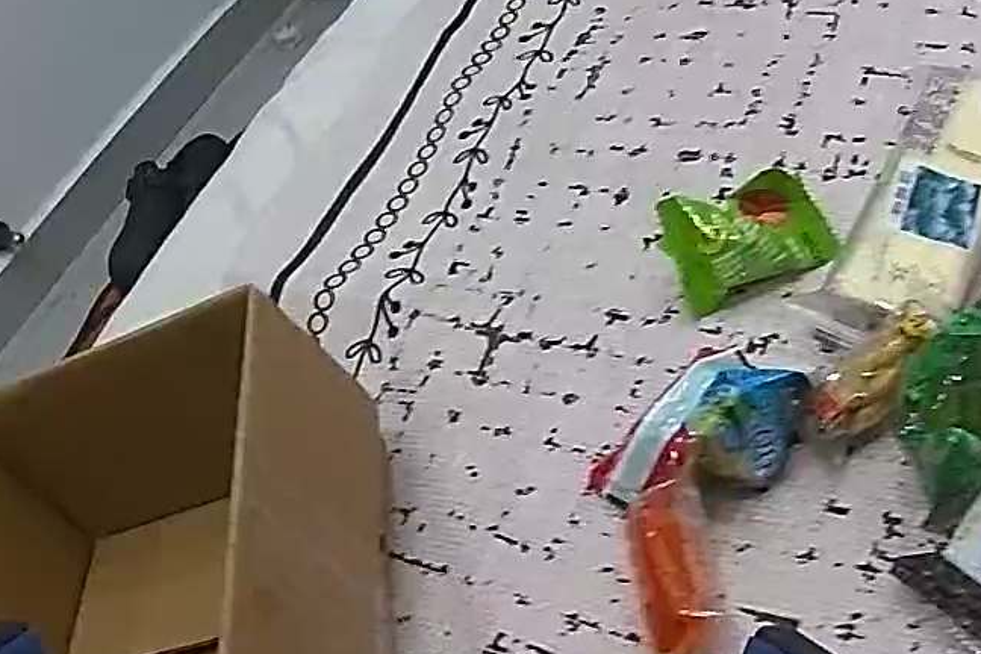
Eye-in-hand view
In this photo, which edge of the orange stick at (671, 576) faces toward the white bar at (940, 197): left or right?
right

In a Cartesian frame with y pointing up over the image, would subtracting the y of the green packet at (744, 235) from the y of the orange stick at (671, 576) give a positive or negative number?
negative

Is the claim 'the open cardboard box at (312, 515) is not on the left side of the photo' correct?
no

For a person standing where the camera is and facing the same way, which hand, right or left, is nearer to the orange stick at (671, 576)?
right

